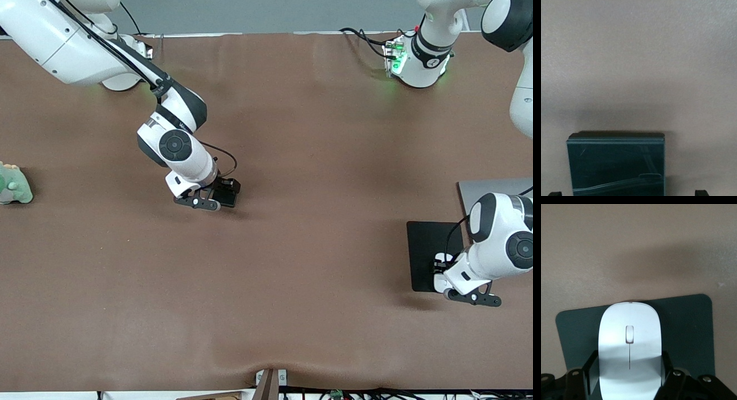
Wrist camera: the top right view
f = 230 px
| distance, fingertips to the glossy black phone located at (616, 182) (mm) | 17 |
